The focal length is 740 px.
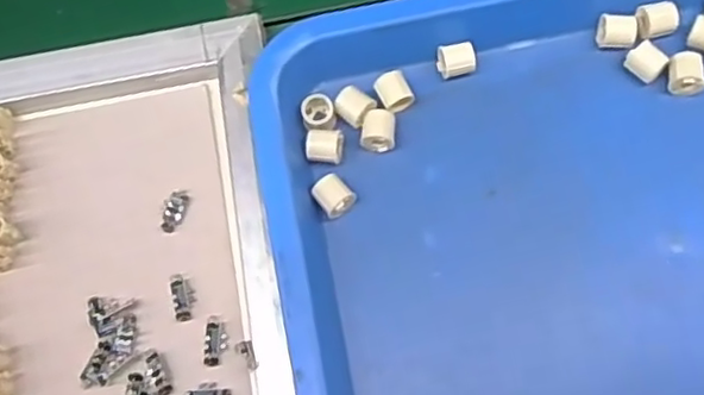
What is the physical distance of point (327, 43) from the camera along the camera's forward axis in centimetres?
43.5

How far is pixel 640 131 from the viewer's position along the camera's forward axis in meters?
0.44

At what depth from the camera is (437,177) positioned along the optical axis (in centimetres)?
43.7

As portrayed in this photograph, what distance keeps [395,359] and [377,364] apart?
10mm

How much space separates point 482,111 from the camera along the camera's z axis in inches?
17.62

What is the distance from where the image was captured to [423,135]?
44.3cm

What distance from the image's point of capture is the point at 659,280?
0.41 m

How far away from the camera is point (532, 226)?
1.403ft

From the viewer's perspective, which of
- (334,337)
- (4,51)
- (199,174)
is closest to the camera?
(334,337)

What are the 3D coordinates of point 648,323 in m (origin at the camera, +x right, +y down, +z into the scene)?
(0.163, 0.069, 0.408)

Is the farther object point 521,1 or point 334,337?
point 521,1

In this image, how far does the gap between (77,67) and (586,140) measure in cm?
31.1

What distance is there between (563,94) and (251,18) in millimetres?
196

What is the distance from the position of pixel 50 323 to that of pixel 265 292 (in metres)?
0.13

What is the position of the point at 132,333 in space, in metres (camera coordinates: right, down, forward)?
(-0.124, 0.077, 0.418)

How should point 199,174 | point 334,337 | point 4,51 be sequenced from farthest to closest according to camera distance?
point 4,51, point 199,174, point 334,337

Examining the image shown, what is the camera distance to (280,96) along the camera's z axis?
424 mm

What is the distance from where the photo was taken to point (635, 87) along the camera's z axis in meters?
0.45

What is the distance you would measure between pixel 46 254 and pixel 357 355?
196 mm

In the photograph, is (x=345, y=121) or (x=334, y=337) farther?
(x=345, y=121)

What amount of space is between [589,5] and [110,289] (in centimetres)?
33.3

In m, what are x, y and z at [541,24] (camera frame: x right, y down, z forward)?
(0.116, -0.106, 0.455)

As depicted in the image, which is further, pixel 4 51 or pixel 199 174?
pixel 4 51
